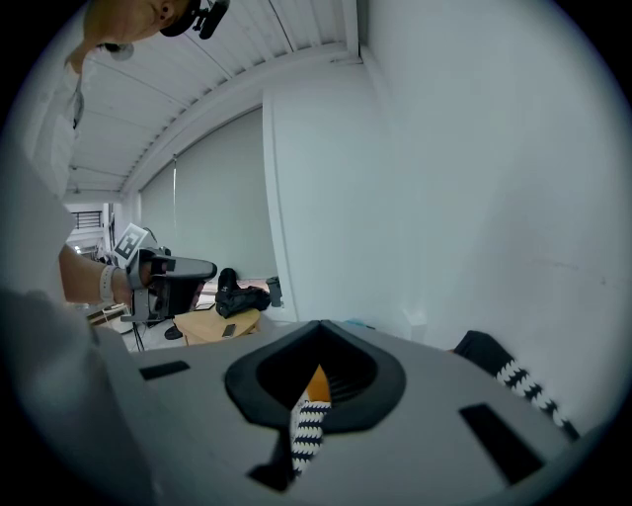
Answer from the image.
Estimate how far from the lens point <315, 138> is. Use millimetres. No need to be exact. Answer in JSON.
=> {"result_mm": 966}
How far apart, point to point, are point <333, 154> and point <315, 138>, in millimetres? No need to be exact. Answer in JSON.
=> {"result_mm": 196}
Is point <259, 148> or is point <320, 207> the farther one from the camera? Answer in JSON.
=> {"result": "point <259, 148>"}
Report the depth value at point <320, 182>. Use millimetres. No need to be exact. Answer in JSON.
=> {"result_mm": 1011}
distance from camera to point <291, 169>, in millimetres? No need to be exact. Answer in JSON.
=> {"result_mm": 1037}
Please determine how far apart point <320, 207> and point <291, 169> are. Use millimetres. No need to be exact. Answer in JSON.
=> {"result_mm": 371}
